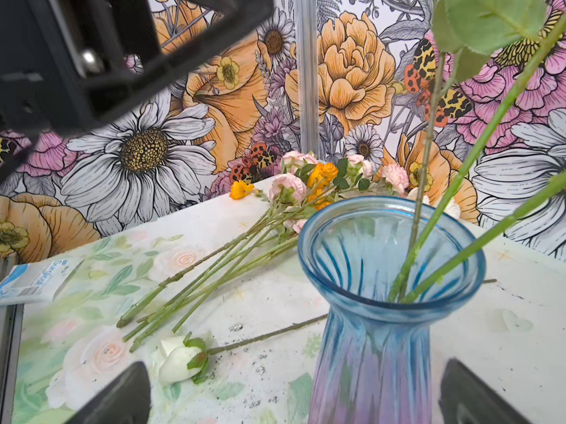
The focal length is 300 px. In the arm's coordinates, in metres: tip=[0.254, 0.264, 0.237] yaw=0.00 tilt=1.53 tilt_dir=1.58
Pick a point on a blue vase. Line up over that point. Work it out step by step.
Blue vase: at (354, 253)
Going straight down, the gripper lands: below the image
Error right in the image ≈ 0.042 m
Error up in the image ≈ 0.112 m
Image right, in the arm's axes = (cos(yaw), sin(yaw)) = (cos(0.00), sin(0.00)) = (1.000, 0.000)
Image up, in the arm's axes = (-sin(yaw), cos(yaw)) = (0.000, 1.000)
Move = error right · image right + error up · image up = 0.042 · (1.000, 0.000) + 0.112 · (0.000, 1.000) = (0.042, 0.112) m
Goal = tip + move = (0.254, 0.264) + (0.042, 0.112) = (0.296, 0.376) m
Length of the move = √(0.042² + 0.112²) = 0.120 m
Lined up before the move (within 0.02 m)? 0.120 ≥ 0.02, so no
